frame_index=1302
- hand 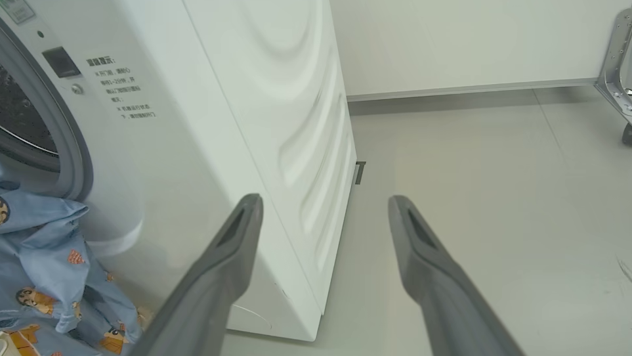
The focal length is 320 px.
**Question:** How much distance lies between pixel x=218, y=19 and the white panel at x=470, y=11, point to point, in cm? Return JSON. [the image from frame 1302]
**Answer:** {"value_cm": 63.8}

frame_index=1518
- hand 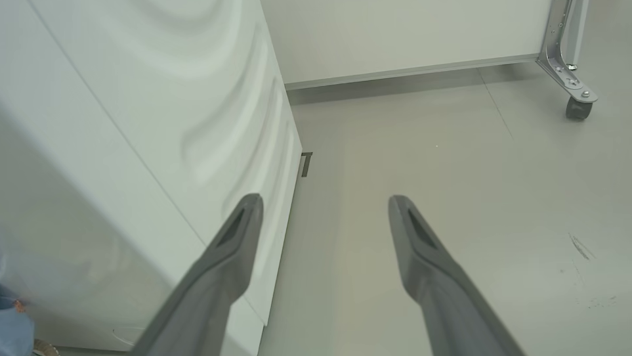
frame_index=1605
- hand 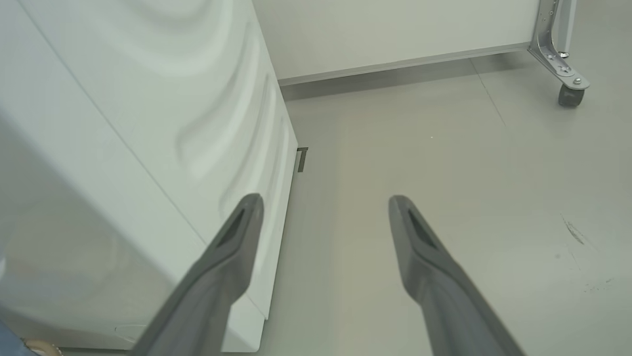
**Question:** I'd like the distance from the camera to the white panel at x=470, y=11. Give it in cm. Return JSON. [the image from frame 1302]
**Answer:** {"value_cm": 68.4}

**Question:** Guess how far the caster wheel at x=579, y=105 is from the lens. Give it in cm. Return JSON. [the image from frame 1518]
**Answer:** {"value_cm": 63.4}

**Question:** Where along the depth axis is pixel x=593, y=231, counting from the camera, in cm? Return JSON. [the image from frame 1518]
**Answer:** {"value_cm": 48.1}

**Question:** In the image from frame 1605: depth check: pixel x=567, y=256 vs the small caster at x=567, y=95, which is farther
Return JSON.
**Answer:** {"value": "small caster at x=567, y=95"}

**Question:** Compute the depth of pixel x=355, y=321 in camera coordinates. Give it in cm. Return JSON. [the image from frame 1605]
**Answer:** {"value_cm": 45.0}

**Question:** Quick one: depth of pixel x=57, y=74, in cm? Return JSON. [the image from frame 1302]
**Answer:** {"value_cm": 23.4}

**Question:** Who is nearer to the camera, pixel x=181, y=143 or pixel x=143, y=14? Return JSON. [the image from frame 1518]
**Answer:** {"value": "pixel x=143, y=14"}

